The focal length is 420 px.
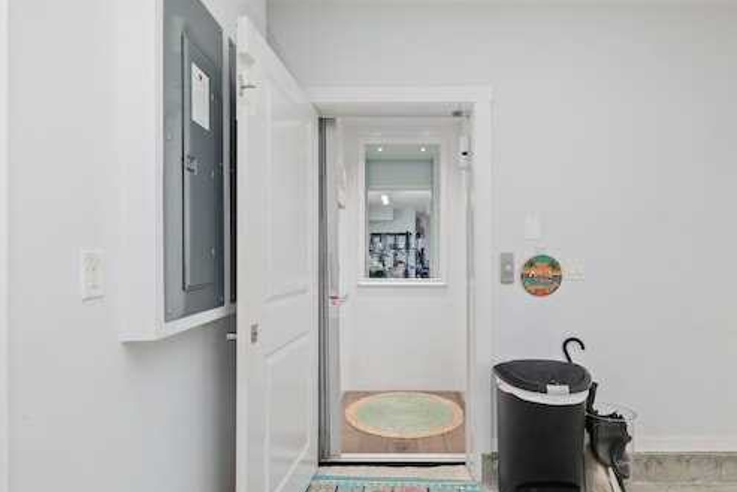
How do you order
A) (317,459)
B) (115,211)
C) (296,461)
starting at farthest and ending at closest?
(317,459)
(296,461)
(115,211)

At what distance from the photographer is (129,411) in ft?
3.79

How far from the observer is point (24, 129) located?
88 cm

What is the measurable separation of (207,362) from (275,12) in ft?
5.99

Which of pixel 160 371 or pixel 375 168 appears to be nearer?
pixel 160 371

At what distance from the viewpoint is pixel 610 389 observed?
2140mm

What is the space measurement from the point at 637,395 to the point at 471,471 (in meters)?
0.99

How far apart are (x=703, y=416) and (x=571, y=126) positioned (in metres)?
1.72

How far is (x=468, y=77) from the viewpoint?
2.25 metres

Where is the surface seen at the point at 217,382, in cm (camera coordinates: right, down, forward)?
(-58, 53, 167)

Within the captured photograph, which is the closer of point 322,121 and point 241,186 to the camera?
point 241,186

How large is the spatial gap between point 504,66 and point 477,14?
12.3 inches

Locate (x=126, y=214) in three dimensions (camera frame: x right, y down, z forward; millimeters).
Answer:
(-614, -77, 1151)

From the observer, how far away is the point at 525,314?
2180mm

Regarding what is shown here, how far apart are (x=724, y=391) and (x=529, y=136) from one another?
1.73m

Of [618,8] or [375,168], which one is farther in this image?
[375,168]

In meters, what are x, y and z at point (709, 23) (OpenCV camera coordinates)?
(1.82, -1.19, 2.16)

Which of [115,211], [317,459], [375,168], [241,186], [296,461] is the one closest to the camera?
[115,211]

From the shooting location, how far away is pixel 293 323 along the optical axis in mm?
1892

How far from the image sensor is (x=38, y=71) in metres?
0.92

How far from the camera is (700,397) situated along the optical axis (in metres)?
2.09

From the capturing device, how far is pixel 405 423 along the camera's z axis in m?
2.89

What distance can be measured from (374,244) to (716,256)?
2.43 m
